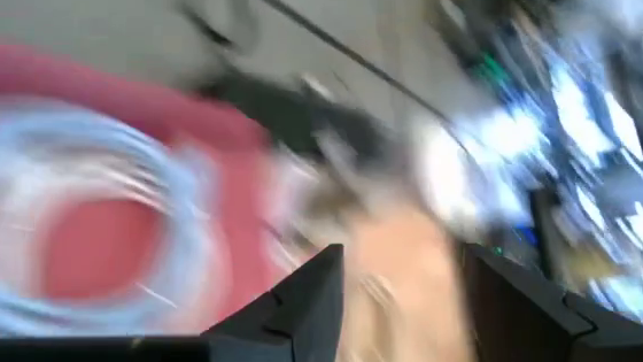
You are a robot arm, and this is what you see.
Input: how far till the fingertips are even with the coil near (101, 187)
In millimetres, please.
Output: 115mm.
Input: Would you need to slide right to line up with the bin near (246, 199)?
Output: No.
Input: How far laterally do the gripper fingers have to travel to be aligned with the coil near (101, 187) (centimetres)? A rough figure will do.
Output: 17cm to the left.
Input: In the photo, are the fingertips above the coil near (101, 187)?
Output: No.
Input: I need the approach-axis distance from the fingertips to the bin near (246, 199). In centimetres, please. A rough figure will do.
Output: 17cm.
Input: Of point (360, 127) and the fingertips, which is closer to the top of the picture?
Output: Point (360, 127).
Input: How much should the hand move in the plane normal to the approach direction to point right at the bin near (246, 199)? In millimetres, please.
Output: 106mm to the left, 50mm down.
